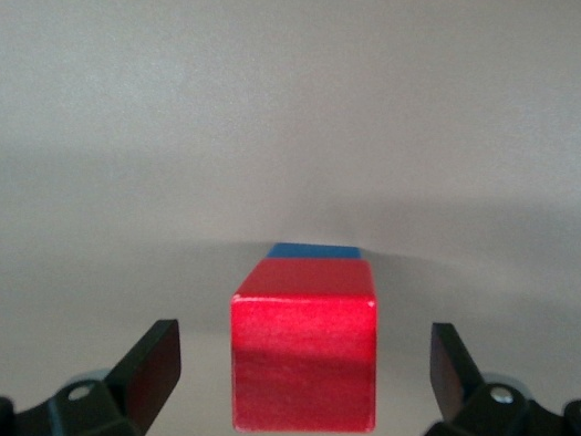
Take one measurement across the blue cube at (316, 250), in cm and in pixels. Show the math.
Actual span ≈ 4.9 cm
Edge pixels: (269, 250), (360, 251)
Apparent span = sqrt((360 - 269)^2 + (251 - 250)^2) = 91 px
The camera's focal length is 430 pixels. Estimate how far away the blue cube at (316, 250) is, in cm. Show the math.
Depth = focal length * actual span / apparent span = 430 * 4.9 / 91 = 23.2 cm
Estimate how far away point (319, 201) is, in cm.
23.6
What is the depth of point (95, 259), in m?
0.24
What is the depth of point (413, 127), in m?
0.23
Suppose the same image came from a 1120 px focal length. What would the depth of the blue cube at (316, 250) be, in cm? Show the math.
Depth = focal length * actual span / apparent span = 1120 * 4.9 / 91 = 60.3 cm
